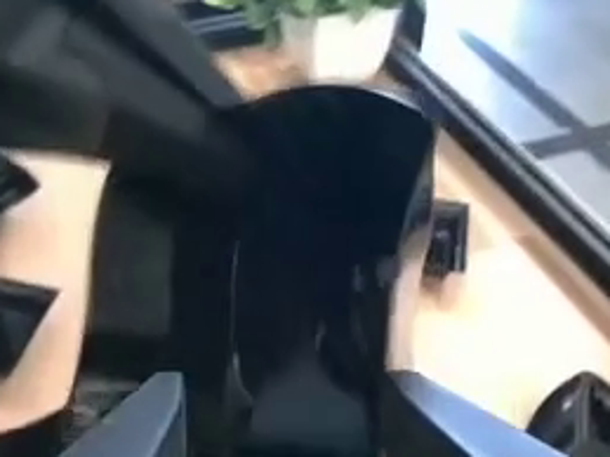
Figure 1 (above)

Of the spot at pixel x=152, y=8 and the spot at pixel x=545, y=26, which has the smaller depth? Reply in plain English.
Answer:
The spot at pixel x=152, y=8 is nearer the lens.
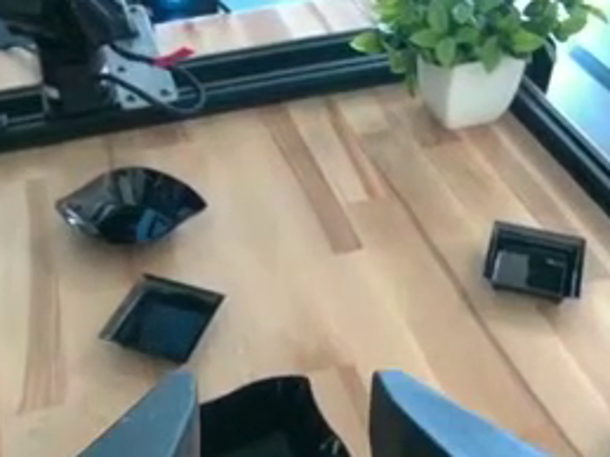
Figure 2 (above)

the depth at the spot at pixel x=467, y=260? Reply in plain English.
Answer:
About 55.5 centimetres.
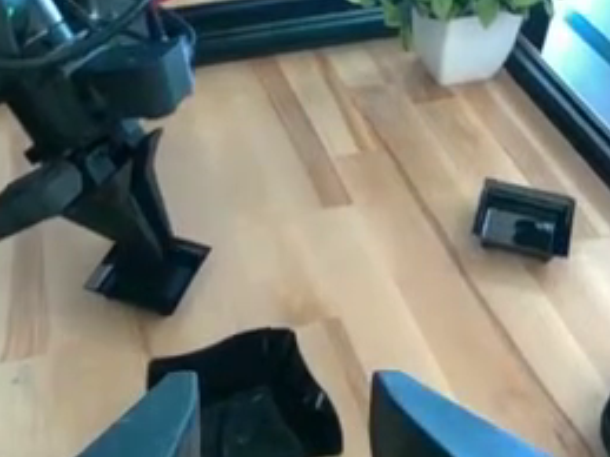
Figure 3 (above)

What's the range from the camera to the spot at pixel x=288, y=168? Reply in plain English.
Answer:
About 58.2 centimetres.
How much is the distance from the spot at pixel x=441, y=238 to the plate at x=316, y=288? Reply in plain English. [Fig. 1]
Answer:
That's roughly 31.9 centimetres.
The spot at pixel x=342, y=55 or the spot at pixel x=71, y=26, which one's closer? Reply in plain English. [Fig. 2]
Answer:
The spot at pixel x=71, y=26 is nearer the lens.
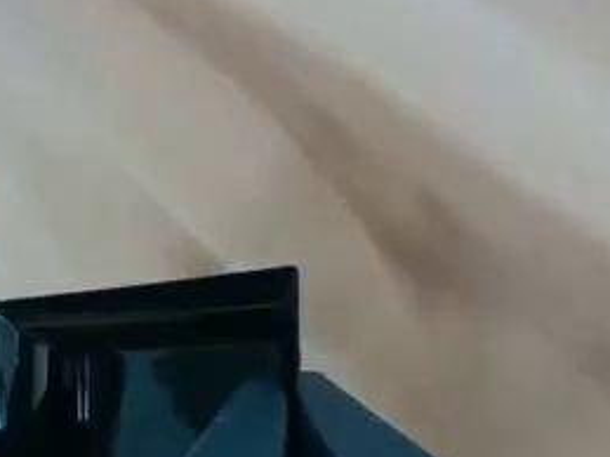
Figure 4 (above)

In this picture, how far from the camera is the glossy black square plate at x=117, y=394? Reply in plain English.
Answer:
12.3 centimetres from the camera.
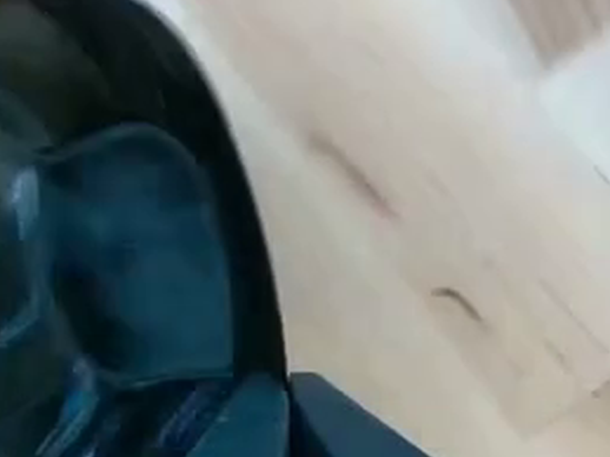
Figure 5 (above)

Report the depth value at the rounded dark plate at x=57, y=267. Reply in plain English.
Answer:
The rounded dark plate at x=57, y=267 sits about 12.9 centimetres away.
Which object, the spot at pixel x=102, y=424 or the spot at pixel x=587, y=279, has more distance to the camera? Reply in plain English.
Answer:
The spot at pixel x=587, y=279, by depth.
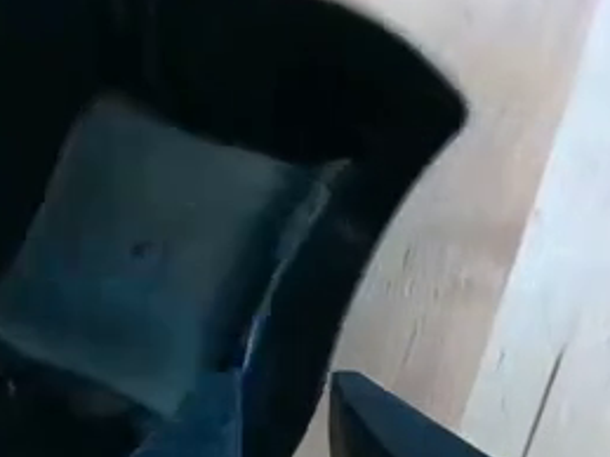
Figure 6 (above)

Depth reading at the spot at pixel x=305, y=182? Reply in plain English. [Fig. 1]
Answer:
16.1 centimetres, roughly.
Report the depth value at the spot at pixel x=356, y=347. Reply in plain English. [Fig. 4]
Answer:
It's 16.2 centimetres away.
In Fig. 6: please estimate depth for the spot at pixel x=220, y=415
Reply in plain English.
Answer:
Estimated at 8.7 centimetres.
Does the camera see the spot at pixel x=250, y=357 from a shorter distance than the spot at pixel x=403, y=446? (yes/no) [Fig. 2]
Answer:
No.
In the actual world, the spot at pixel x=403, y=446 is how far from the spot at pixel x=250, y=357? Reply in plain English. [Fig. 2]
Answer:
Around 39.8 centimetres.
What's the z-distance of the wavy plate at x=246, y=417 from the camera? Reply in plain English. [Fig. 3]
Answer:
Maybe 42.0 centimetres.
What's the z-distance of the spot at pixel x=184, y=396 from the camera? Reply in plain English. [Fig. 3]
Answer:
I'd estimate 9.3 centimetres.
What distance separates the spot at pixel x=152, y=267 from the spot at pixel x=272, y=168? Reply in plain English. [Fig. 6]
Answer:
I'd say 3.0 centimetres.
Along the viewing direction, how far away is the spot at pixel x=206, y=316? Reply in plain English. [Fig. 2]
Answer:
Its depth is about 49.3 centimetres.
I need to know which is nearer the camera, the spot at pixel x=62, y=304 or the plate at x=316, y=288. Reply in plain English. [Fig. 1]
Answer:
The plate at x=316, y=288, it seems.
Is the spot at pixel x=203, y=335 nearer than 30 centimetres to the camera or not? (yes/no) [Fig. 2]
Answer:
No.
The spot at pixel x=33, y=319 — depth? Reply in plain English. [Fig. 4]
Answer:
Its depth is about 12.3 centimetres.
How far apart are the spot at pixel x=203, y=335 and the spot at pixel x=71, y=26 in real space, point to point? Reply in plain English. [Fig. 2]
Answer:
I'd say 27.6 centimetres.
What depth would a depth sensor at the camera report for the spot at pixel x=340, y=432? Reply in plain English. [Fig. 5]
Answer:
Somewhere near 8.4 centimetres.
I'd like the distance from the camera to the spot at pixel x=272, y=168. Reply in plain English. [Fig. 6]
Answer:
I'd say 14.8 centimetres.
